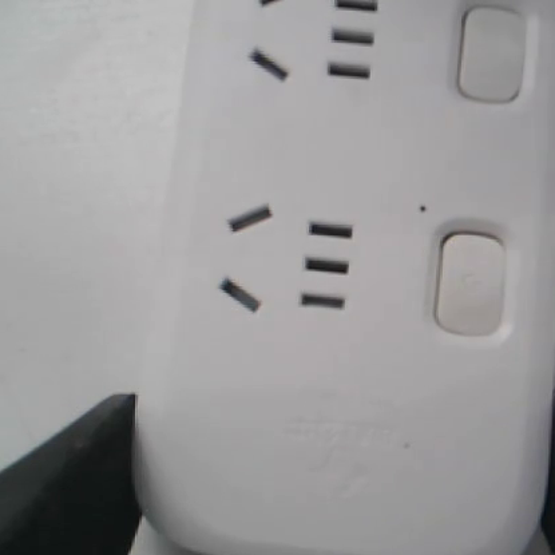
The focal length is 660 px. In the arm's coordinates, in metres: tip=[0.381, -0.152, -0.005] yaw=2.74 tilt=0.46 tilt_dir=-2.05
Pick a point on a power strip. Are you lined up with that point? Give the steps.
Power strip: pixel (345, 401)
Going straight down, the gripper lands at: (345, 466)
Offset right in the picture ≈ 0.000 m
Offset up in the picture ≈ 0.013 m
Picture right, in the arm's axes = (cos(yaw), sin(yaw)) = (cos(2.74), sin(2.74)) = (-0.920, 0.391)
Picture up, in the arm's axes = (-sin(yaw), cos(yaw)) = (-0.391, -0.920)
Move = offset right × picture right + offset up × picture up = 0.000 × (-0.920, 0.391) + 0.013 × (-0.391, -0.920) = (-0.005, -0.012) m
New position = tip + move = (0.381, -0.152) + (-0.005, -0.012) = (0.376, -0.164) m
Length of the move = √((-0.005)² + (-0.012)²) = 0.013 m
Lined up (within 0.02 m)? 0.013 < 0.02, so yes
